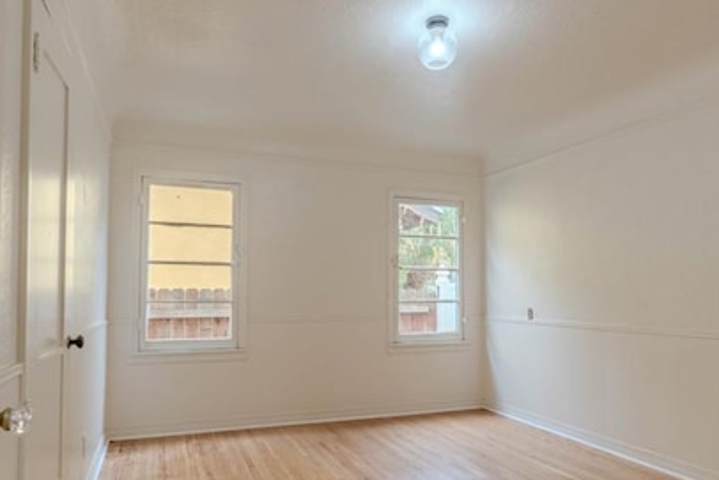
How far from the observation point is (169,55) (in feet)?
9.24

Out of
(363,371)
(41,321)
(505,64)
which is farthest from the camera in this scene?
(363,371)

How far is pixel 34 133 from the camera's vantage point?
153 cm

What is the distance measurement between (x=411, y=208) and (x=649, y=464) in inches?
114

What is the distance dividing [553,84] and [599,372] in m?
2.15

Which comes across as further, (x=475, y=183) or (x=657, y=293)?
(x=475, y=183)

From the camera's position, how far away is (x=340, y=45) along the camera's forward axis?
8.85 ft

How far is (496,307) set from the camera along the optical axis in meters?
4.88

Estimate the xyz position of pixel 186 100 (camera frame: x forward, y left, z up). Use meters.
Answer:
(3.48, 1.22, 0.97)

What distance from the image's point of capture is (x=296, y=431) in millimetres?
3976

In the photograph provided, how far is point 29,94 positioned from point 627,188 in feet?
12.0

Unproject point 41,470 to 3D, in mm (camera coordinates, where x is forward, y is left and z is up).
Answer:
(1591, 1104, -800)

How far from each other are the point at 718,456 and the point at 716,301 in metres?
0.94

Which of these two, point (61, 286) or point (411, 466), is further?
point (411, 466)

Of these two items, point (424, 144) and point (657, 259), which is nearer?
point (657, 259)

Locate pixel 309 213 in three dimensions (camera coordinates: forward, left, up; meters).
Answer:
(4.47, 0.47, 0.23)

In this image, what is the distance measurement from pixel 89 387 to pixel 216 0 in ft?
7.17

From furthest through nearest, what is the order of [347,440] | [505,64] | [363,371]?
[363,371] > [347,440] > [505,64]

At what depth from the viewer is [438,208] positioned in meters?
5.05

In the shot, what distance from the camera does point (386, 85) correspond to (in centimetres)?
325

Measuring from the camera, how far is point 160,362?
384cm

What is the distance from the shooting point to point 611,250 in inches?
147

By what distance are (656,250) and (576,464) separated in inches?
61.9
